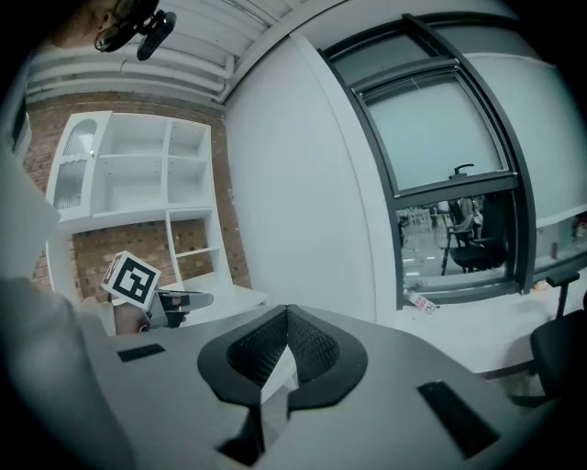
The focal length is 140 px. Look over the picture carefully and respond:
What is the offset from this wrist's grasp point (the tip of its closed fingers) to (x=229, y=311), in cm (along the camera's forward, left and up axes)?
(37.0, 24.1, -24.6)

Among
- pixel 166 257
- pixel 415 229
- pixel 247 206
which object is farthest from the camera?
pixel 247 206

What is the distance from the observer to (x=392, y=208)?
0.69m

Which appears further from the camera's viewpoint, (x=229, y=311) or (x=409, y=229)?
(x=409, y=229)

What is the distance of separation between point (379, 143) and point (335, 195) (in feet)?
1.58

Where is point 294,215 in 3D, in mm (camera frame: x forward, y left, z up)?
(815, -10, 118)

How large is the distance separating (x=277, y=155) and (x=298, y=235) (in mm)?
534

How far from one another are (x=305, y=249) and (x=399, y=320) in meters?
0.70

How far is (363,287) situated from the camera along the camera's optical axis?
61.7 centimetres

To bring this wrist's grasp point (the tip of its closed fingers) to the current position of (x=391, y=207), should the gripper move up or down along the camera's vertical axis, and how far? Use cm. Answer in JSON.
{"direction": "up", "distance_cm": 21.0}

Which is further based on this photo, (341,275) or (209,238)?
(209,238)

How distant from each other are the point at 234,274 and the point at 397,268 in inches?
48.15

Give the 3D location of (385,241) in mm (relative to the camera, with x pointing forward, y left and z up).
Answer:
(520, -388, -28)

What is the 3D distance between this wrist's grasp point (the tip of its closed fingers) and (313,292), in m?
0.78

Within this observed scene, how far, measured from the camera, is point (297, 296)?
2.954ft

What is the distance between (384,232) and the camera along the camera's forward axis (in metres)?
0.52

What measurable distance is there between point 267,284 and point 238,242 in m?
0.45

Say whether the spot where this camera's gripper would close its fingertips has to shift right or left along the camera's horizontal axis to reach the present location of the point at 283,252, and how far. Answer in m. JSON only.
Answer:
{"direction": "left", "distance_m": 0.055}

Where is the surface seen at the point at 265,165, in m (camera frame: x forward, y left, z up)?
(0.904, 0.193, 0.487)

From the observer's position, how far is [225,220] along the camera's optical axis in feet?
3.70

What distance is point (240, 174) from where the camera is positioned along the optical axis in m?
1.10

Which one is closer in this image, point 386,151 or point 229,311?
point 229,311

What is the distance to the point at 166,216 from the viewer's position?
57.7 cm

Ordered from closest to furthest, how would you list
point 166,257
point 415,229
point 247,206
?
1. point 415,229
2. point 166,257
3. point 247,206

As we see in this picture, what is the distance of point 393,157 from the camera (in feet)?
2.23

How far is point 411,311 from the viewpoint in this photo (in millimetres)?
624

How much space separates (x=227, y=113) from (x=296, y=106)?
1.06 metres
